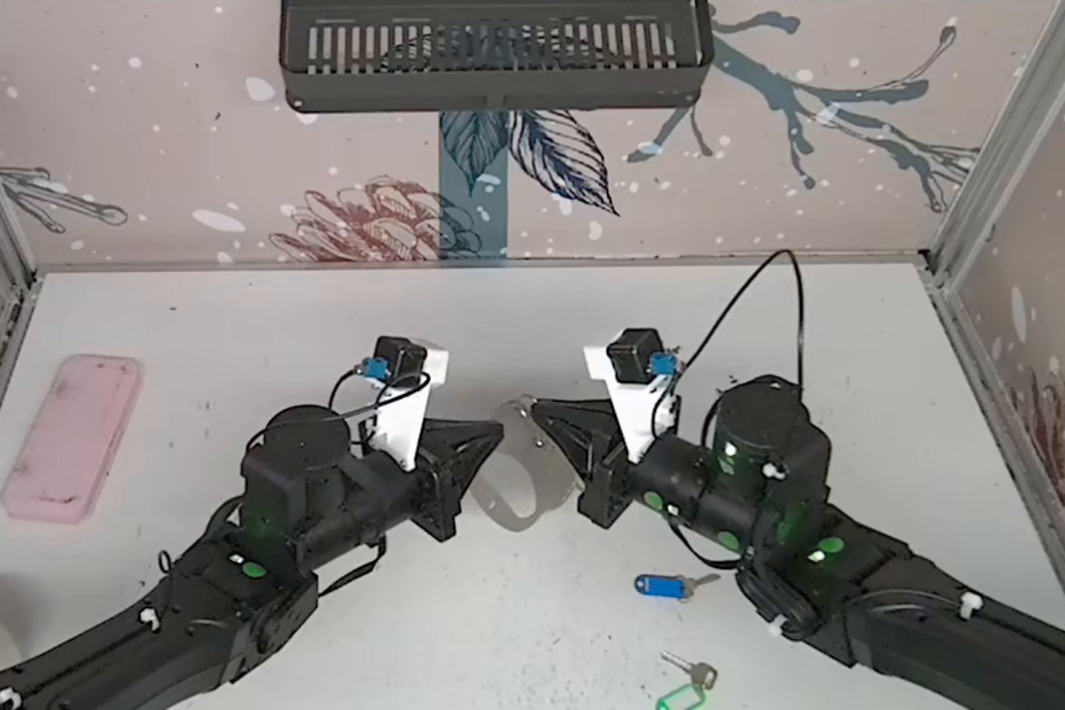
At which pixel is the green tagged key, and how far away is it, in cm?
(681, 701), 88.3 cm
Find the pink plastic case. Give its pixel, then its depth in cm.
(60, 472), 103.0 cm
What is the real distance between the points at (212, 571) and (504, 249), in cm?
74.6
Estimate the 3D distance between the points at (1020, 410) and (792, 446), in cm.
70.9
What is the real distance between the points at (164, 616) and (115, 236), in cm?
80.0
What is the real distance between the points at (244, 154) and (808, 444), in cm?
79.5
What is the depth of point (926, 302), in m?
1.206
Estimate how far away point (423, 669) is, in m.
0.904
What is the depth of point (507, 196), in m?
1.236
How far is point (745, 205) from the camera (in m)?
1.232
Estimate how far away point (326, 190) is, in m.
1.222
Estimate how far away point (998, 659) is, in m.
0.516
